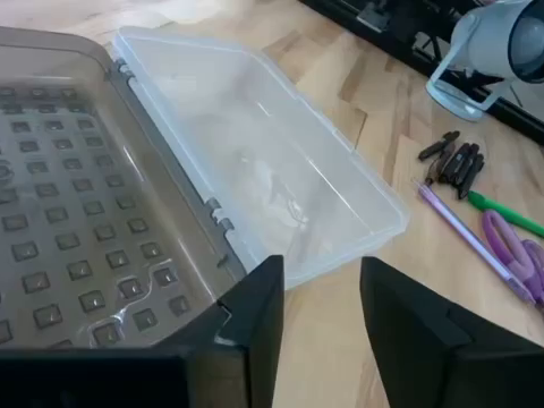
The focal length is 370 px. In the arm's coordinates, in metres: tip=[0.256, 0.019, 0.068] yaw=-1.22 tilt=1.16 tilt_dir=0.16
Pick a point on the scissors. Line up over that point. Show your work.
Scissors: pixel (525, 256)
Spot straight below the gripper: (248, 360)
Offset right in the picture ≈ 0.211 m
Offset up in the picture ≈ 0.107 m
Picture right, in the arm's axes = (cos(yaw), sin(yaw)) = (cos(-1.22), sin(-1.22)) = (0.344, -0.939)
Picture up, in the arm's axes = (-sin(yaw), cos(yaw)) = (0.939, 0.344)
Move = offset right * picture right + offset up * picture up = 0.211 * (0.344, -0.939) + 0.107 * (0.939, 0.344) = (0.173, -0.161) m
New position = tip + move = (0.256, 0.019) + (0.173, -0.161) = (0.429, -0.142) m
Length of the move = sqrt(0.173^2 + (-0.161)^2) = 0.236 m
Already lined up (within 0.02 m)? 0.236 >= 0.02, so no
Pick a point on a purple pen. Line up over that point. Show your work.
Purple pen: pixel (426, 193)
Spot straight below the gripper: (248, 360)
Offset right in the picture ≈ 0.132 m
Offset up in the picture ≈ 0.149 m
Picture right, in the arm's axes = (cos(yaw), sin(yaw)) = (cos(-1.22), sin(-1.22)) = (0.344, -0.939)
Picture up, in the arm's axes = (-sin(yaw), cos(yaw)) = (0.939, 0.344)
Move = offset right * picture right + offset up * picture up = 0.132 * (0.344, -0.939) + 0.149 * (0.939, 0.344) = (0.185, -0.073) m
New position = tip + move = (0.256, 0.019) + (0.185, -0.073) = (0.441, -0.054) m
Length of the move = sqrt(0.185^2 + (-0.073)^2) = 0.199 m
Already lined up (within 0.02 m)? 0.199 >= 0.02, so no
